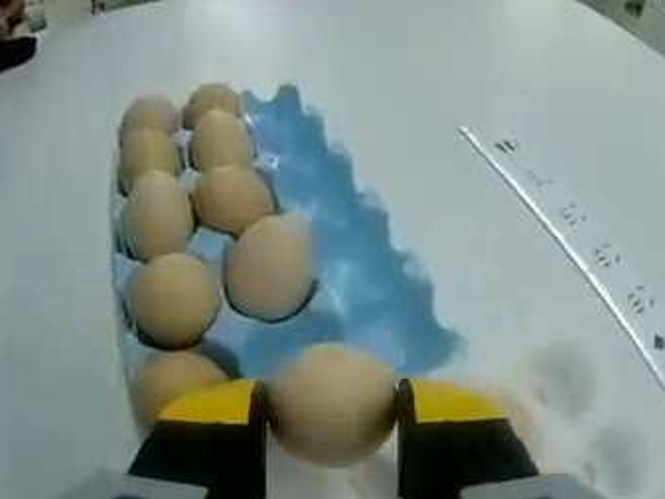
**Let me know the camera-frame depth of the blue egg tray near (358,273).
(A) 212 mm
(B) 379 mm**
(A) 212 mm

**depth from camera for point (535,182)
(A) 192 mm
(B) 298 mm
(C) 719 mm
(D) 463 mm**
(B) 298 mm

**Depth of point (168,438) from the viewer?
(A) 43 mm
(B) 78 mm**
(B) 78 mm

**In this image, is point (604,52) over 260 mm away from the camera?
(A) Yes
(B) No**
(A) Yes

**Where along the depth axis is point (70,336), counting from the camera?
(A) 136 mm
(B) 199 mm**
(B) 199 mm

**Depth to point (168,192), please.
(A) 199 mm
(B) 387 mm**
(A) 199 mm

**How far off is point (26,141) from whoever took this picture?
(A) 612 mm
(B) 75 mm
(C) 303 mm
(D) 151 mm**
(C) 303 mm

